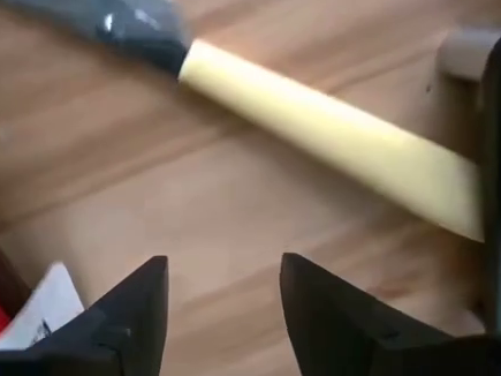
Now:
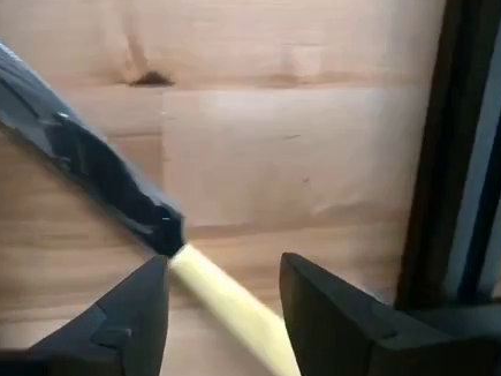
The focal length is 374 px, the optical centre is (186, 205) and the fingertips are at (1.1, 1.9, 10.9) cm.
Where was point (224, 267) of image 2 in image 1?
[263, 62]
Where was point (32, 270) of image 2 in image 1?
[27, 146]
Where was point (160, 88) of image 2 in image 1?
out of view
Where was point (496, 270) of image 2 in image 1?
out of view
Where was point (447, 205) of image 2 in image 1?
out of view
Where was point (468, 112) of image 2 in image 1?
out of view
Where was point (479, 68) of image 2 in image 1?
out of view
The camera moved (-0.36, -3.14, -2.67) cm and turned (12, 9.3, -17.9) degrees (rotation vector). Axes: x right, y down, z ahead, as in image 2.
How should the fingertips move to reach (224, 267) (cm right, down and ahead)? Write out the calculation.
In image 1: (263, 62)
Lens distortion: small
Corrected for the turn = (263, 62) rotated by (-12, -9.3, 17.9) degrees = (225, 166)
Parallax in y = 166 - 267 = -101 px
Pixels from centre = 166 - 205 = -39 px
Depth = (focal length × move down - pixels from centre × move ahead) / parallax = (374 × (-3.14) - (-39) × (-2.67)) / (-101) = (-1174.36 - 104.13) / (-101) = -1278.49 / (-101) = 12.7 cm
Right of the camera = (x - centre x) × depth / focal length = (224 - 186) × 12.7 / 374 = 1.3 cm
Down from the camera = (y - centre y) × depth / focal length = (267 - 205) × 12.7 / 374 = 2.1 cm
From the fingertips = (right, down, depth) - fingertips = (1.3, 2.1, 12.7) - (1.1, 1.9, 10.9) = (0.2, 0.2, 1.8) cm
Between the fingers? maybe
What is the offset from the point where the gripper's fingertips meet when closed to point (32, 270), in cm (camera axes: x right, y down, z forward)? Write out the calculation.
In image 1: (27, 146)
Lens distortion: small
Corrected for the turn = (27, 146) rotated by (-12, -9.3, 17.9) degrees = (-29, 164)
Parallax in y = 164 - 270 = -106 px
Pixels from centre = 164 - 205 = -41 px
Depth = (focal length × move down - pixels from centre × move ahead) / parallax = (374 × (-3.14) - (-41) × (-2.67)) / (-106) = (-1174.36 - 109.47) / (-106) = -1283.83 / (-106) = 12.1 cm
Right of the camera = (x - centre x) × depth / focal length = (32 - 186) × 12.1 / 374 = -5.0 cm
Down from the camera = (y - centre y) × depth / focal length = (270 - 205) × 12.1 / 374 = 2.1 cm
From the fingertips = (right, down, depth) - fingertips = (-5.0, 2.1, 12.1) - (1.1, 1.9, 10.9) = (-6.1, 0.2, 1.2) cm
Between the fingers? no
